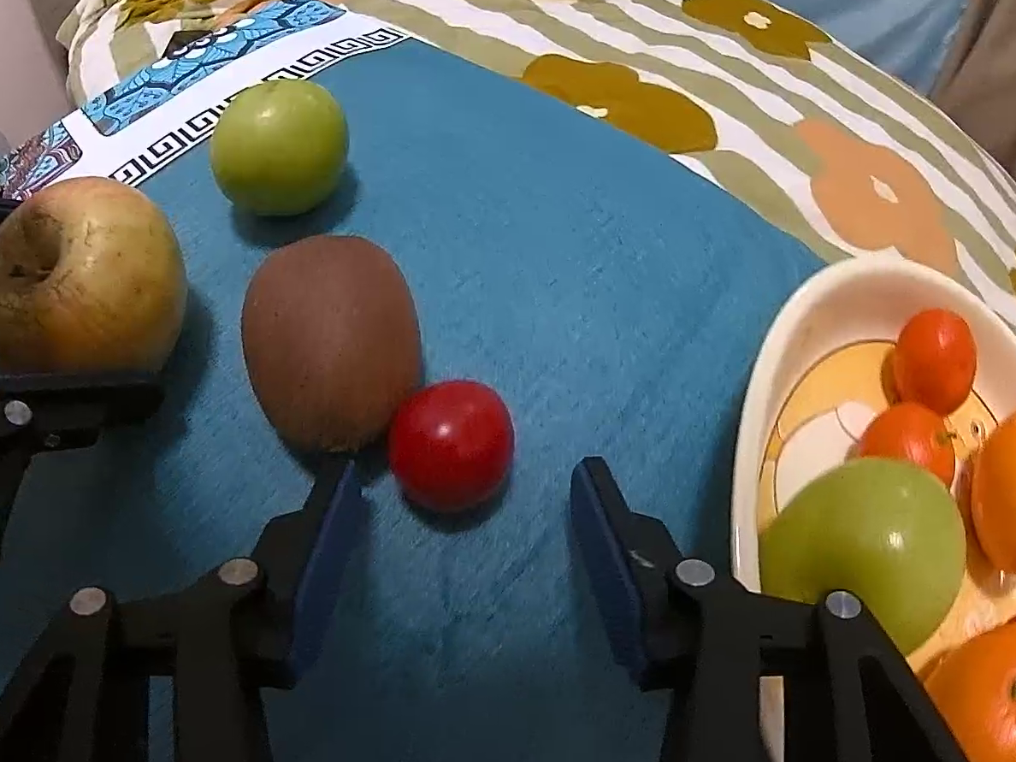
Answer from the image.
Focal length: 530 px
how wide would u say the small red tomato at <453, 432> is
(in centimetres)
2.9 cm.
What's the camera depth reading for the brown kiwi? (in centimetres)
12.4 cm.
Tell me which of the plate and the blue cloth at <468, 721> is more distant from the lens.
The plate.
